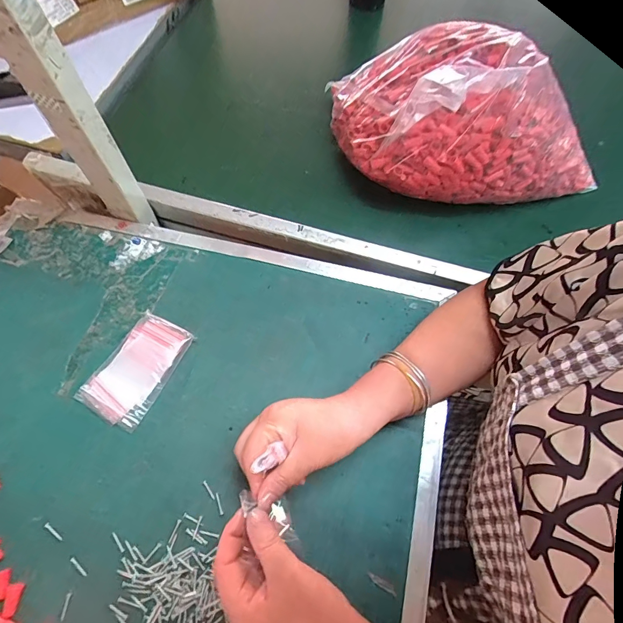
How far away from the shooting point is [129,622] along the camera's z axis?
0.329 meters

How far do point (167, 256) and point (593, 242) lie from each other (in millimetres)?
450

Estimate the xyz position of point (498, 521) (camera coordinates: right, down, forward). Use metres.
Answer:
(0.138, 0.155, 0.283)

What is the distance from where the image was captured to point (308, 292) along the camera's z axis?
1.525 ft

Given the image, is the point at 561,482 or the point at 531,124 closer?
the point at 561,482

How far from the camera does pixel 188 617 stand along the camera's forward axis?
0.329 meters

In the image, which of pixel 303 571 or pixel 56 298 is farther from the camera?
pixel 56 298

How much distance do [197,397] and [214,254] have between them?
182mm

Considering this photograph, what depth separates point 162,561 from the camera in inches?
13.57

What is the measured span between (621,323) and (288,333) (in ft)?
0.988

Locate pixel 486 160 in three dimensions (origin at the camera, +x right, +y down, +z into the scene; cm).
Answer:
(19.9, -17.2, 43.6)

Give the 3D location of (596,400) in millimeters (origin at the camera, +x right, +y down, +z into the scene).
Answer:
(167, 52, 224)

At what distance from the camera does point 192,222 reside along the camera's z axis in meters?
0.539

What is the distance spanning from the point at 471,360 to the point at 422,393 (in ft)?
0.190

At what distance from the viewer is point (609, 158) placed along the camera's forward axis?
58.1cm

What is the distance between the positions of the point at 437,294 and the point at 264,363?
225 millimetres

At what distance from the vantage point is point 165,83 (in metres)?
0.709

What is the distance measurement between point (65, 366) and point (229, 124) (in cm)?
44.2

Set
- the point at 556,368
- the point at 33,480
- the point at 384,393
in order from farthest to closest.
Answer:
the point at 33,480, the point at 384,393, the point at 556,368

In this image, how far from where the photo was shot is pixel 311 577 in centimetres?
28.0

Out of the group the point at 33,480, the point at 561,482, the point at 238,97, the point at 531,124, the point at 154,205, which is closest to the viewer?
the point at 561,482

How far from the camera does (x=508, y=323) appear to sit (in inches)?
13.72

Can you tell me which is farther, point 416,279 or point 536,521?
point 416,279
